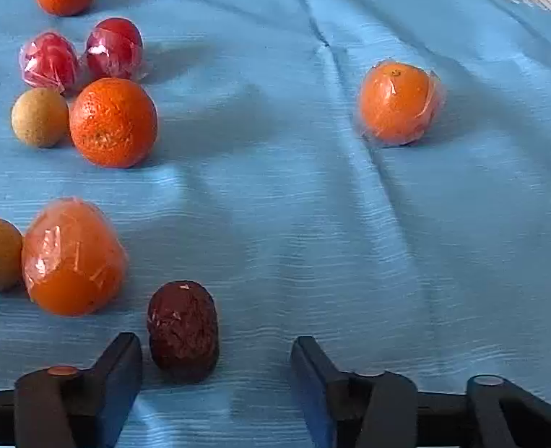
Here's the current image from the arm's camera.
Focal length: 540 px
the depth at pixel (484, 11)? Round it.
approximately 38 cm
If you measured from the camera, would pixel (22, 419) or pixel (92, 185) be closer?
pixel (22, 419)
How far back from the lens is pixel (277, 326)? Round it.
approximately 17 cm
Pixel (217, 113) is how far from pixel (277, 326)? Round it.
approximately 12 cm
